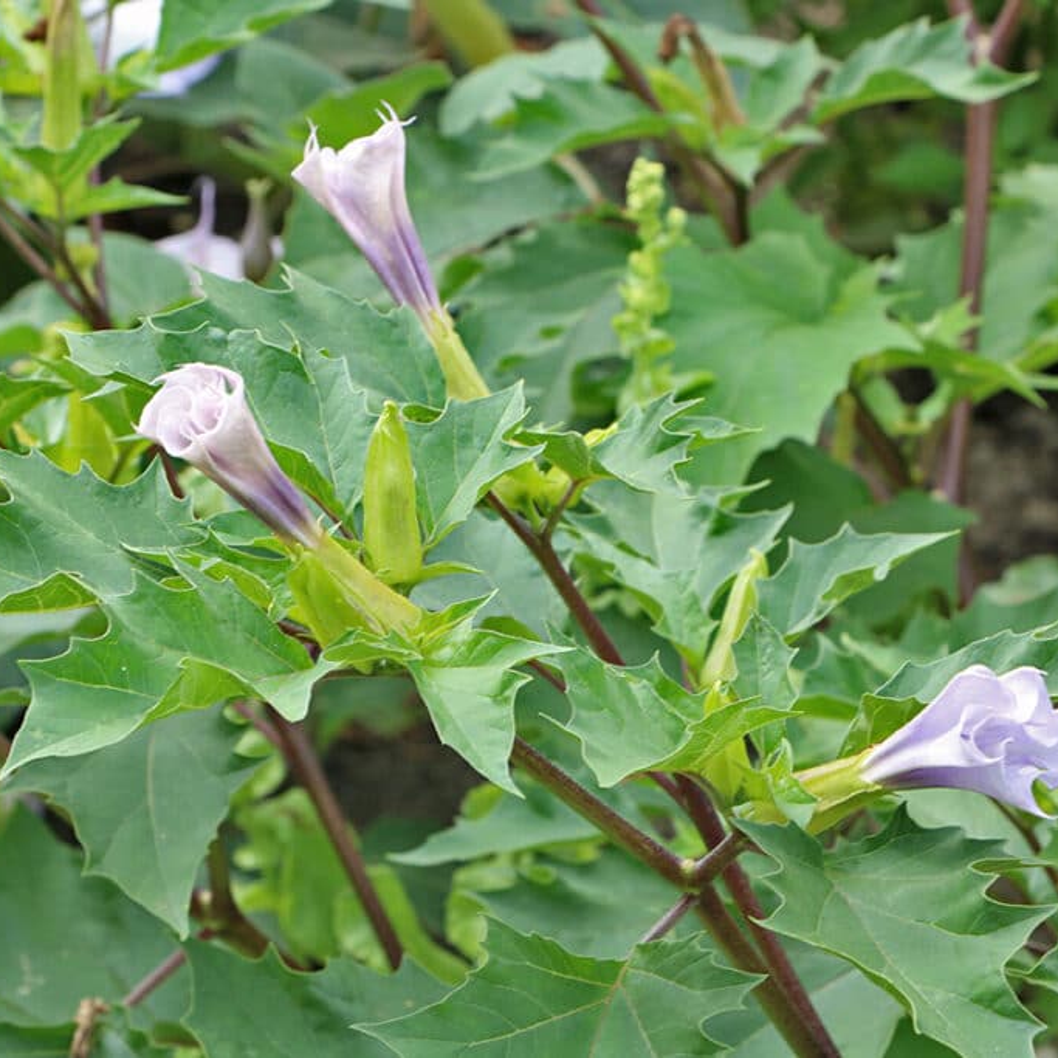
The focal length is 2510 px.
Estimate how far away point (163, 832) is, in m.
0.605
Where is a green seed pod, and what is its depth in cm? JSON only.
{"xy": [392, 504], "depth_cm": 52.0}
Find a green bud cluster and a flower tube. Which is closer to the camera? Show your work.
Green bud cluster: at (646, 279), depth: about 68.3 cm
Flower tube: at (982, 739), depth: about 49.7 cm
Depths: 49.7 < 68.3
Closer: flower tube
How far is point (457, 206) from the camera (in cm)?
91.1
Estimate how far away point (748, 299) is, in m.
0.803
